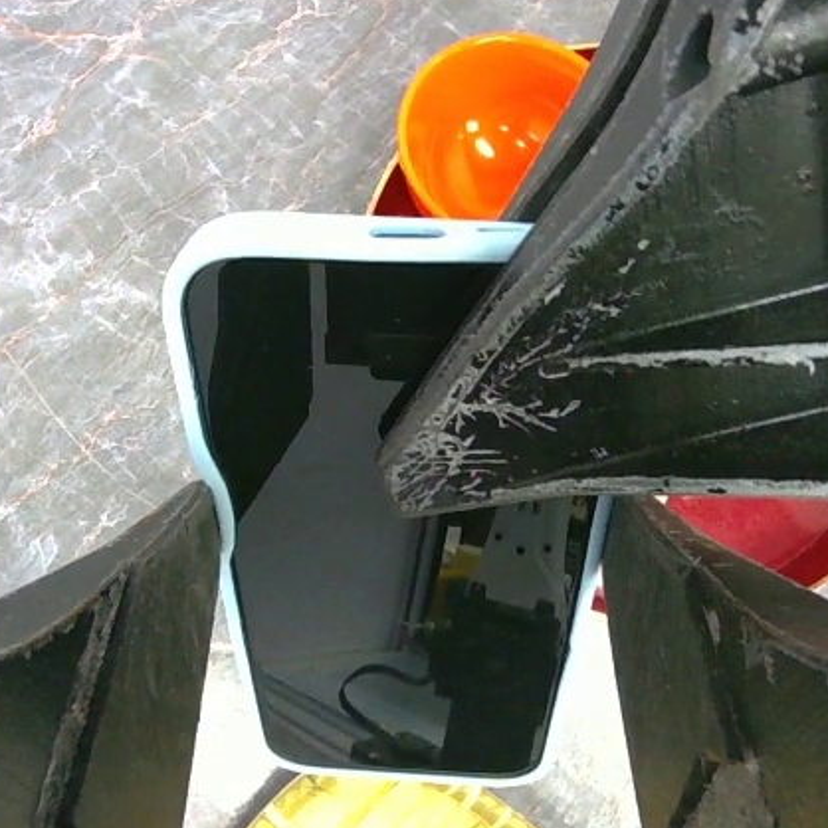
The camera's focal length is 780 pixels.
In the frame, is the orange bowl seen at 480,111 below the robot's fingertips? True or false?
False
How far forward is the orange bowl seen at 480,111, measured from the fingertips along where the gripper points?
~10.5 inches
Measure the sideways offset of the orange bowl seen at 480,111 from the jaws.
Right: 1.1 inches
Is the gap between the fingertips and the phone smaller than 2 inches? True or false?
True
